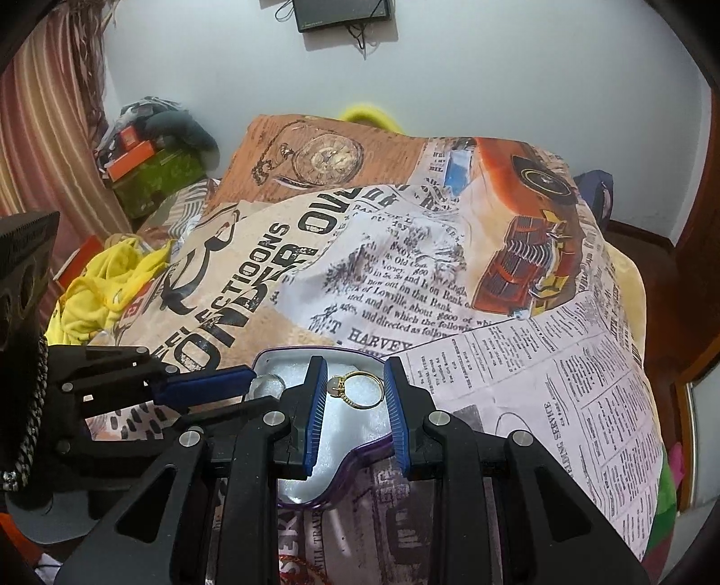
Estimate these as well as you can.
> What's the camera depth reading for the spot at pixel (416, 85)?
91.8 cm.
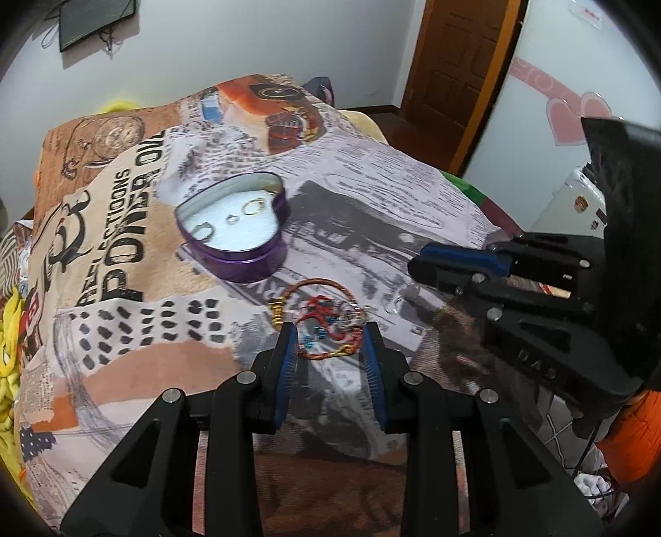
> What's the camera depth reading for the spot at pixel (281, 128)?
34.8 cm.
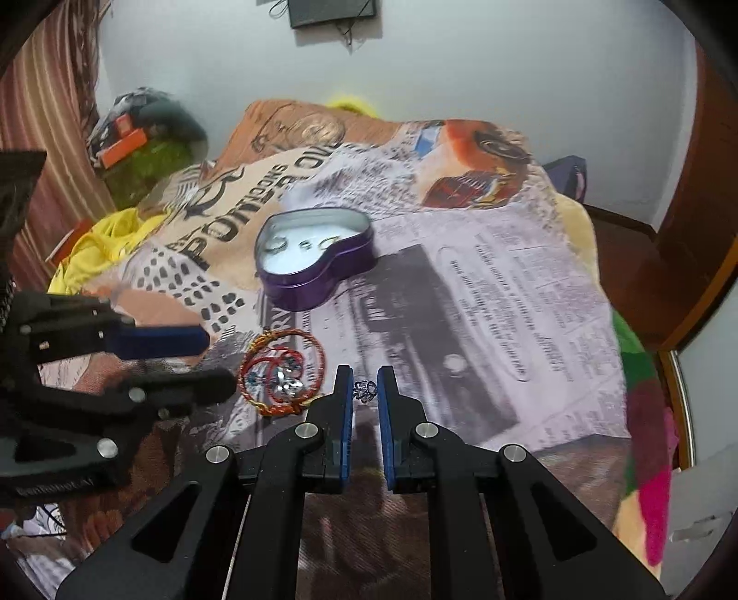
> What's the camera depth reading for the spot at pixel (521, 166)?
45.4 cm.
